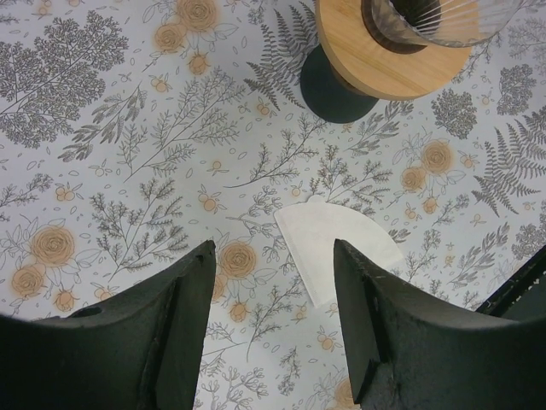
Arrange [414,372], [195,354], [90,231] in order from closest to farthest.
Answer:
[414,372] < [195,354] < [90,231]

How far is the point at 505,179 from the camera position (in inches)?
16.19

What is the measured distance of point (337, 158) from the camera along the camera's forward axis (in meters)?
0.38

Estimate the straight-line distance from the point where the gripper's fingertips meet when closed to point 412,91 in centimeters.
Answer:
16.3

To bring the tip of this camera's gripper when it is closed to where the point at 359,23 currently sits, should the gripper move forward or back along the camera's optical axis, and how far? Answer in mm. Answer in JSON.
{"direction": "forward", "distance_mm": 77}

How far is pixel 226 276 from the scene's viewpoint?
35.5cm

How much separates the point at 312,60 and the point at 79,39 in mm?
235

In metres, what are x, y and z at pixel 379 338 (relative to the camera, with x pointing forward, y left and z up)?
(0.085, -0.026, -0.034)

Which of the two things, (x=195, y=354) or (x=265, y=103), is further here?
(x=265, y=103)

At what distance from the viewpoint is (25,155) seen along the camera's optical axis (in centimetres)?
32.1

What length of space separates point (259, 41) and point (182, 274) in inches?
12.79

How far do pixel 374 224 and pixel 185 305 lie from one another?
313 mm

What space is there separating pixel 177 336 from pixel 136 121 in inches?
11.76

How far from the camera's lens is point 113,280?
335 millimetres

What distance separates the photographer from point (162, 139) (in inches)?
13.51

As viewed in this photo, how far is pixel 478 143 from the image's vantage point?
405mm

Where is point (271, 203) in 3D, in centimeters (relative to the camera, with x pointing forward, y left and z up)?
(36.2, 0.7, 0.2)

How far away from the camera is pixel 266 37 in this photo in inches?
14.21

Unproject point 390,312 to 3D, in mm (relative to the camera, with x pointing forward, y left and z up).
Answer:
(77, -26, -25)

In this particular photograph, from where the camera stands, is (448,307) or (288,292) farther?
(288,292)

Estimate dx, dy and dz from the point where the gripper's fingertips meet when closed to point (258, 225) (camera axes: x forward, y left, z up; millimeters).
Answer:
(211, 19, -2)

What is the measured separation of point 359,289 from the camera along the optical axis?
0.10 meters

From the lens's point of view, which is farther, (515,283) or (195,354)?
(515,283)

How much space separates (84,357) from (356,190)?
351 millimetres

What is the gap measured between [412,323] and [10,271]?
384 mm

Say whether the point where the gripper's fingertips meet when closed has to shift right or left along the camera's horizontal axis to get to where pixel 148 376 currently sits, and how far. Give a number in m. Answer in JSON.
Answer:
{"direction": "left", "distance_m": 0.026}

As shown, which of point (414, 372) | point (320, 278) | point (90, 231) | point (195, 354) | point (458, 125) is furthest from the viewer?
point (458, 125)
